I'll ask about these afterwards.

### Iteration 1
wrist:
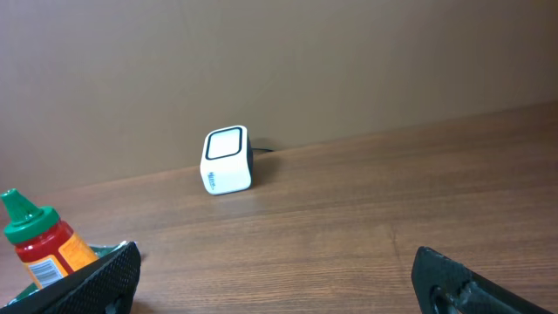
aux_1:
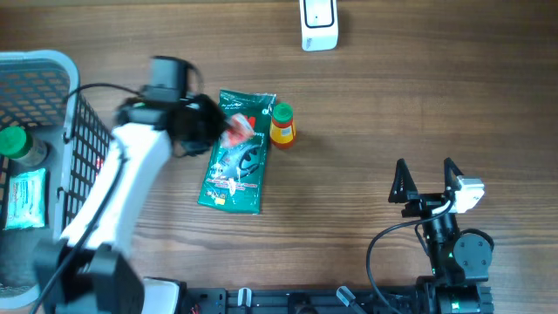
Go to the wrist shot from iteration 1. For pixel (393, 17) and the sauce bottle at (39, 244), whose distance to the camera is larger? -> pixel (393, 17)

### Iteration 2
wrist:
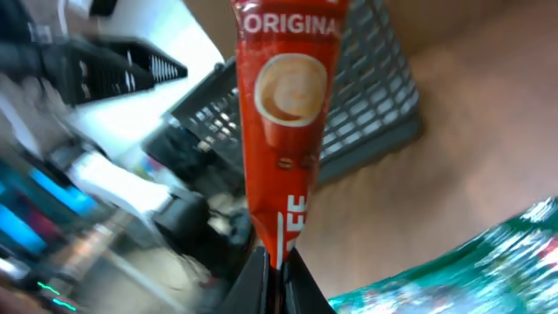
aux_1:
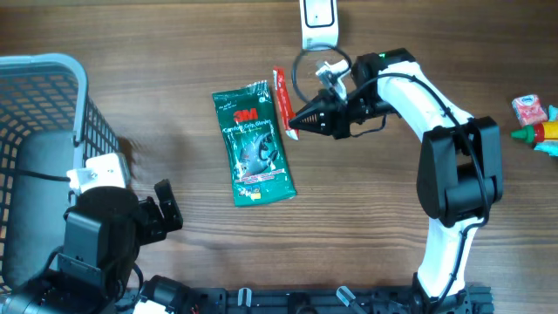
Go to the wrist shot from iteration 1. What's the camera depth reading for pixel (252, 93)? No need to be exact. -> 592 millimetres
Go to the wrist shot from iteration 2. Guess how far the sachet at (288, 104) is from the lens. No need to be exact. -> 65 millimetres
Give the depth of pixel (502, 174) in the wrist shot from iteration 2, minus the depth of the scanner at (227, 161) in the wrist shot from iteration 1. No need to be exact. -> -198 millimetres
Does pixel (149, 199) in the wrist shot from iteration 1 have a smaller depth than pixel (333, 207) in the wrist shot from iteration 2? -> no
